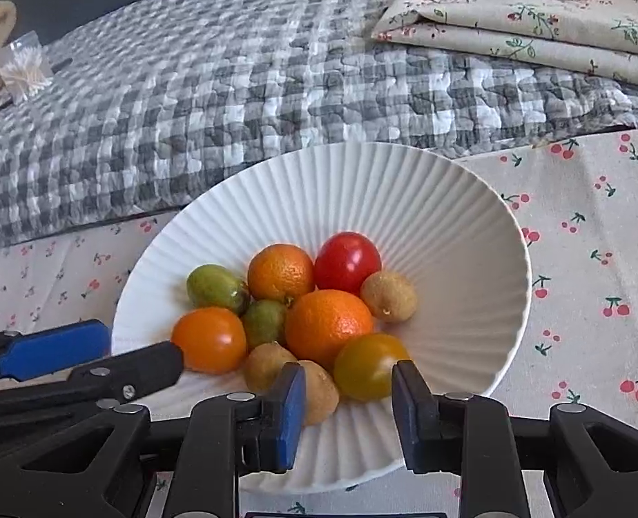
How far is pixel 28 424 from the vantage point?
0.12 meters

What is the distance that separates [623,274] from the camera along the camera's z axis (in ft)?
0.78

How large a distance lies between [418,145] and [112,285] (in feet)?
0.79

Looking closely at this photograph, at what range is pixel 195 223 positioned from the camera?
0.31 metres

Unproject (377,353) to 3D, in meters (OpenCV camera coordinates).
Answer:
(0.024, 0.039, 0.210)

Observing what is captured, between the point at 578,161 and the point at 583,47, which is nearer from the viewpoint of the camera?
the point at 578,161

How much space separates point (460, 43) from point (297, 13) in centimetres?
20.9

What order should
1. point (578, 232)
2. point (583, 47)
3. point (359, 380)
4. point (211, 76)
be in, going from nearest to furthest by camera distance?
point (359, 380) → point (578, 232) → point (583, 47) → point (211, 76)

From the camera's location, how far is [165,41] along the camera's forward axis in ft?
1.77

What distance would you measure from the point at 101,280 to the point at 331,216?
18.9cm

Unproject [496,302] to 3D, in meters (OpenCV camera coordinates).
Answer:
(0.078, 0.020, 0.219)

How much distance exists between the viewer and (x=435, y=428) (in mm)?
96

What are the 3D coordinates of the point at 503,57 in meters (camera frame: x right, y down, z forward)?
(0.132, -0.146, 0.336)

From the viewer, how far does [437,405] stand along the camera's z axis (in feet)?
0.34

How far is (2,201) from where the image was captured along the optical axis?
0.45m

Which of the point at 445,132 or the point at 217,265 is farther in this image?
the point at 445,132

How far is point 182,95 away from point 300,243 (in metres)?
0.19

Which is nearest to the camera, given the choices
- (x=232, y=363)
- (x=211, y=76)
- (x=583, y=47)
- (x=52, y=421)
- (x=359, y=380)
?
(x=52, y=421)

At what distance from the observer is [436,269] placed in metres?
0.26

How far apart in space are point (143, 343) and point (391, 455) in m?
0.14

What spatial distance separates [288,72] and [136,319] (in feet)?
0.76

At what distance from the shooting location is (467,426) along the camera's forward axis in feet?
0.28

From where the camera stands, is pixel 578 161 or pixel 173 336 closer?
pixel 173 336
